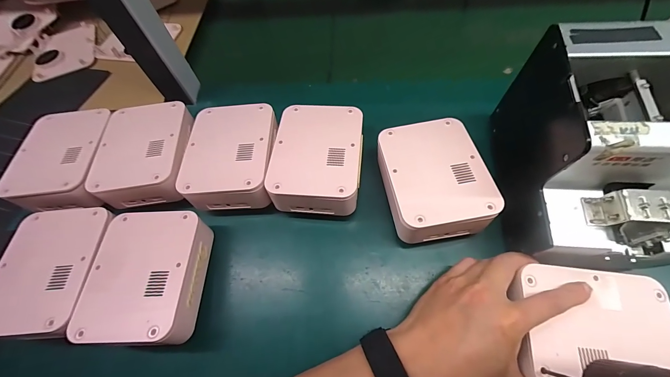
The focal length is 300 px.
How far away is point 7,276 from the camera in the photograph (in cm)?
30.8

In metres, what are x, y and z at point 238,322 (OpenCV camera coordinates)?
(-0.107, 0.148, 0.328)

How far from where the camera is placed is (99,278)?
29.4 cm

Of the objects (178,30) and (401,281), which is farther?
(178,30)

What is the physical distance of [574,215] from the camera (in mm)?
254

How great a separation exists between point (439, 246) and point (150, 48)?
411 mm

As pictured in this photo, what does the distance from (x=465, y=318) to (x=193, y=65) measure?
0.504m

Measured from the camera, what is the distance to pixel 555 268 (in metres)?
0.262

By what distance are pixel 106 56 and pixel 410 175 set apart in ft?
1.723

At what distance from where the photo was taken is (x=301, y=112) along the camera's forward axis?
1.180ft

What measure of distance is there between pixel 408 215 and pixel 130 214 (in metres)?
0.298

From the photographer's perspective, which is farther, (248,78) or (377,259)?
(248,78)

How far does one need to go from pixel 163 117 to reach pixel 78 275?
192 millimetres

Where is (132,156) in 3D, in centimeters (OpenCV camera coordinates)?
(-23.2, -3.7, 34.0)

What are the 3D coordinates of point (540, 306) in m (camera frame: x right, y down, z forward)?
(0.157, 0.090, 0.227)

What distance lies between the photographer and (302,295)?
0.325m

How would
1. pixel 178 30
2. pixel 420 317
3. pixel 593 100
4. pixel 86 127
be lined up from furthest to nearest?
pixel 178 30
pixel 86 127
pixel 593 100
pixel 420 317

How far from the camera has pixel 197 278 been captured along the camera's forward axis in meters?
0.310

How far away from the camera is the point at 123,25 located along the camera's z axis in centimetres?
32.7

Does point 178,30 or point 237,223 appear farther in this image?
point 178,30

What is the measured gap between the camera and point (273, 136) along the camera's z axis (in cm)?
34.6

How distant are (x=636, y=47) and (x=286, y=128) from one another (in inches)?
12.49

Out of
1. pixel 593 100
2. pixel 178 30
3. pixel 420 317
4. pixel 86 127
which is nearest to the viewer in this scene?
pixel 420 317
